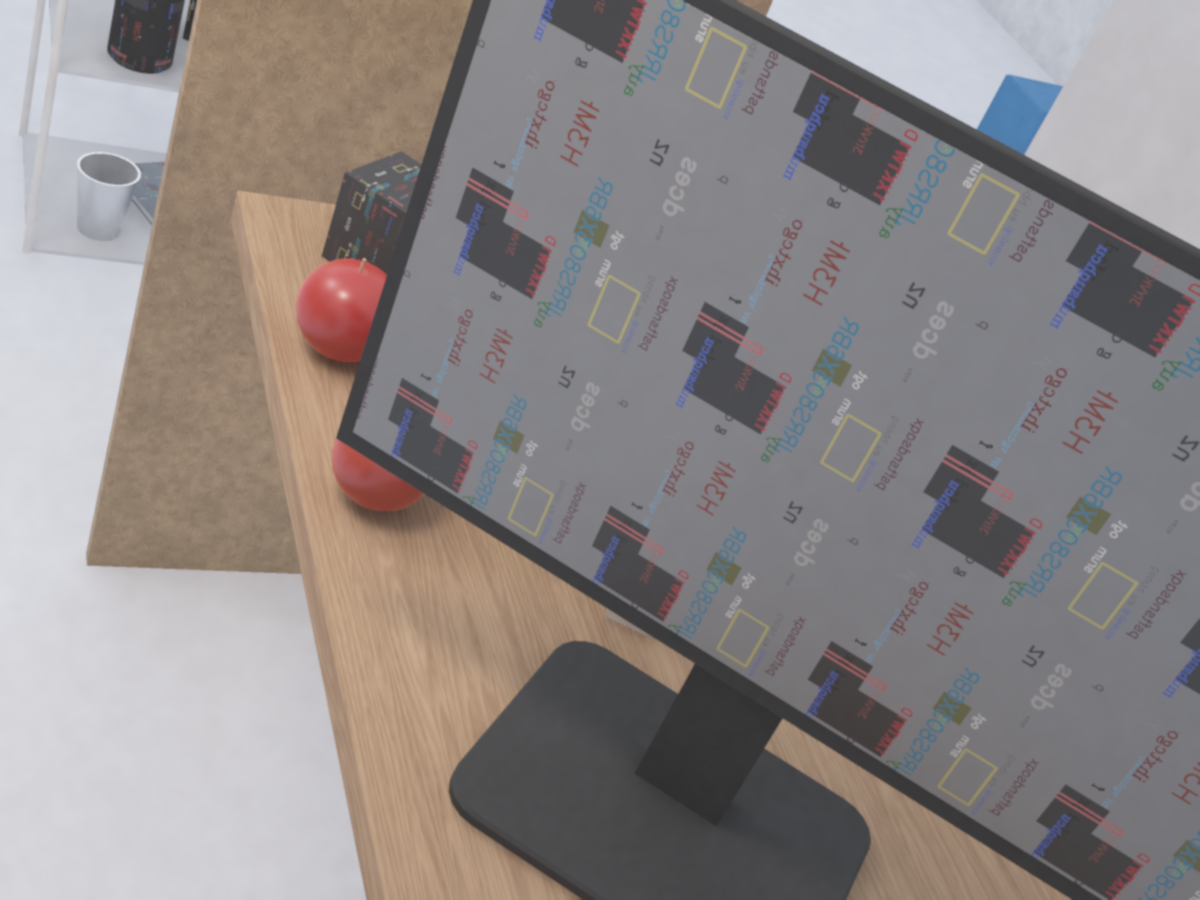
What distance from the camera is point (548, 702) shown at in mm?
919

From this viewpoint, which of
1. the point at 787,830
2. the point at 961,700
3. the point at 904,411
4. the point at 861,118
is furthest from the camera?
the point at 787,830

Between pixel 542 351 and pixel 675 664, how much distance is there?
0.29 m

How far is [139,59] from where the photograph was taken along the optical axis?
2.10 metres

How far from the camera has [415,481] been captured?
2.826 feet

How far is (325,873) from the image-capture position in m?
1.60

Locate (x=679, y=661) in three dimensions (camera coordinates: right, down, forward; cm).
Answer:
(5.1, 13.5, 99.9)

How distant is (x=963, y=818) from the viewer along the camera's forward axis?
31.49 inches

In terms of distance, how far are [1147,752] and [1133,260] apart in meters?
0.24

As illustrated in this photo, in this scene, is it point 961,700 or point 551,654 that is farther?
point 551,654

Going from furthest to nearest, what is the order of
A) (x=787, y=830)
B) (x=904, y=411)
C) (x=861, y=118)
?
(x=787, y=830)
(x=904, y=411)
(x=861, y=118)

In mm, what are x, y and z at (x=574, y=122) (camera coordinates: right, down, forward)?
(-12, -151, 723)

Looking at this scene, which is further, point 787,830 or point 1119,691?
point 787,830

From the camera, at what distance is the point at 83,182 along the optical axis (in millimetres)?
2230

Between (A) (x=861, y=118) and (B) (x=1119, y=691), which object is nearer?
(A) (x=861, y=118)

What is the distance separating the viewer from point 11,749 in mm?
1591

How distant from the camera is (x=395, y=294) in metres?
0.81

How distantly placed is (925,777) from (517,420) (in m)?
0.28

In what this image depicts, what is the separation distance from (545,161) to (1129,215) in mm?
264

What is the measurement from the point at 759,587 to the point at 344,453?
31.1cm

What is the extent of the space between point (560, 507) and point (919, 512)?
19.3 cm

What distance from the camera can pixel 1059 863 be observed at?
78.5 cm

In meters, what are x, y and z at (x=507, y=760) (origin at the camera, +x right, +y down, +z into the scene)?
(-0.052, 0.173, 0.874)
